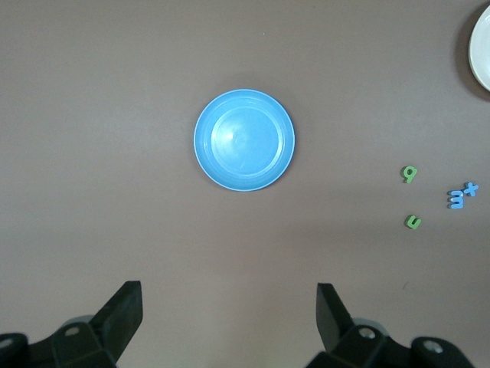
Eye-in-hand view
Operator: Width of the blue plate please.
a) 19.9 centimeters
b) 10.1 centimeters
c) 5.2 centimeters
Robot: a
